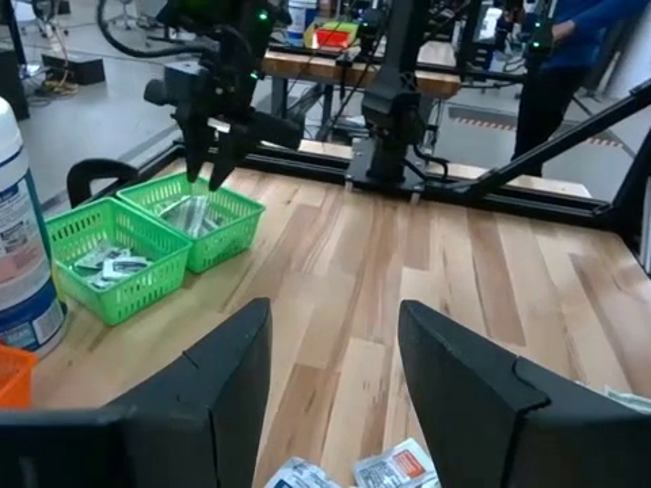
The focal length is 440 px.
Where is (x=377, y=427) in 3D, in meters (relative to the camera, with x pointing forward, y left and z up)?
(0.355, -0.042, -0.148)

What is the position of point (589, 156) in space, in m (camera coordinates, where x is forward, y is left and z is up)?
(3.351, -1.957, 0.650)

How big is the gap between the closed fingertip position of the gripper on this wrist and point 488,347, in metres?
0.039

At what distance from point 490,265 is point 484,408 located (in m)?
0.539

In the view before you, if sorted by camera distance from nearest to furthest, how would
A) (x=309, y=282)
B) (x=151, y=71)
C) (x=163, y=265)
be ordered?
(x=163, y=265) < (x=309, y=282) < (x=151, y=71)

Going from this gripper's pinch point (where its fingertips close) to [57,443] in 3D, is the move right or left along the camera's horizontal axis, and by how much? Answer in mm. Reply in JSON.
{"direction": "left", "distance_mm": 25}

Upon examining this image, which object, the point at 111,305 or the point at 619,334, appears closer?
the point at 111,305

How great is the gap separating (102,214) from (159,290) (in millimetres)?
138

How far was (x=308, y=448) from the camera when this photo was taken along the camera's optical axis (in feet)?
1.091

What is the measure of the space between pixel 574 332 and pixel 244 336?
49.3 cm

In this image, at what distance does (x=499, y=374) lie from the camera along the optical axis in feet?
0.228

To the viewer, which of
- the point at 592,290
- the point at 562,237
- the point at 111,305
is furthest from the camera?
the point at 562,237

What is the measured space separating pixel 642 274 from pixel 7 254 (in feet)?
2.325

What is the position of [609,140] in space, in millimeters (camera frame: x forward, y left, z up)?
(3687, -2316, 847)

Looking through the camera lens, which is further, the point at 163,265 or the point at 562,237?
the point at 562,237

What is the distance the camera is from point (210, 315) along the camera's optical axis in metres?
0.444

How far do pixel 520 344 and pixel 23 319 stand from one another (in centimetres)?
45.8

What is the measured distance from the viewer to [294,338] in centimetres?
42.9

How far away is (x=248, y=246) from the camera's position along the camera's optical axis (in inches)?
21.84

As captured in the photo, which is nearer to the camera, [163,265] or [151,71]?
[163,265]

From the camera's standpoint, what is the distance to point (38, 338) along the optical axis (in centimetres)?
36.0

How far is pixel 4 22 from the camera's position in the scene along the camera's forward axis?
3.958 meters

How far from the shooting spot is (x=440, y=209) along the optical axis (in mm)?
699

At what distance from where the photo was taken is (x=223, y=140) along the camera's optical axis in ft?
1.544

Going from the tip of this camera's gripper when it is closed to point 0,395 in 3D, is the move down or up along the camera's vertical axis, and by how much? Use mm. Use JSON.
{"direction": "down", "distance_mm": 81}

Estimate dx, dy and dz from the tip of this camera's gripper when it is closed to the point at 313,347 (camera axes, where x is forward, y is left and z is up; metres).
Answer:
(0.312, 0.016, -0.080)

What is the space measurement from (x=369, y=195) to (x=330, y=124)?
2.310m
